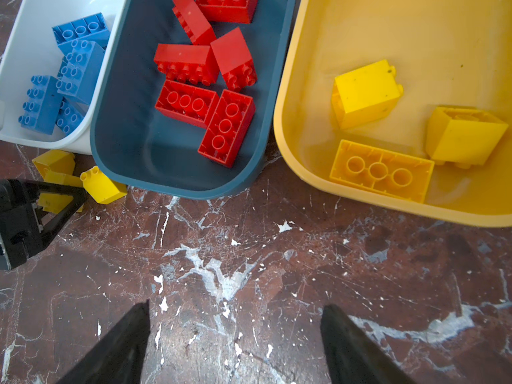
Suppose a hand passes sideways just in front of the lens, blocking the yellow lego at column 465, row 133 earlier than the yellow brick at column 105, row 190. From which side, left or right, did it enter?
right
To wedge a folded napkin into the gap between the yellow lego at column 465, row 133 and the yellow brick at column 105, row 190, which side of the yellow lego at column 465, row 133 should it go against, from the camera's view: right or left?
left
Would the yellow lego at column 465, row 133 need a longer hook than the yellow brick at column 105, row 190 to pull it in to the camera?
no
